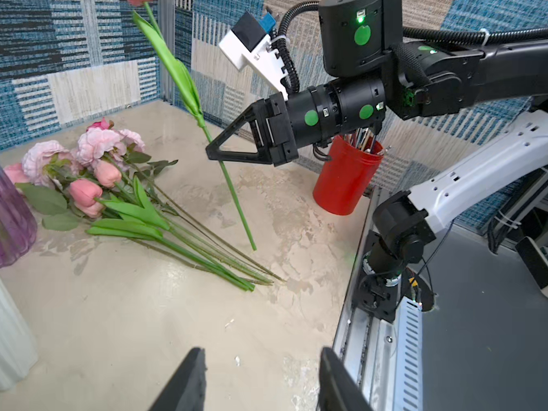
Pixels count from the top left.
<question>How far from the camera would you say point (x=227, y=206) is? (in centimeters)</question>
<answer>around 57.4 cm</answer>
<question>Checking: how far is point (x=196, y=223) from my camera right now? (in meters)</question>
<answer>around 0.519 m</answer>
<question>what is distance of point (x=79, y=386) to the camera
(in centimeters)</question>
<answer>around 29.3 cm</answer>
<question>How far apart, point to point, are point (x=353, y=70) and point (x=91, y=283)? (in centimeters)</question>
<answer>around 42.5 cm</answer>
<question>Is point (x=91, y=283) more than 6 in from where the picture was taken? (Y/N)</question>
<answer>Y</answer>
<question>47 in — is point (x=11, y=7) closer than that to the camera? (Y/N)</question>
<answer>Y</answer>
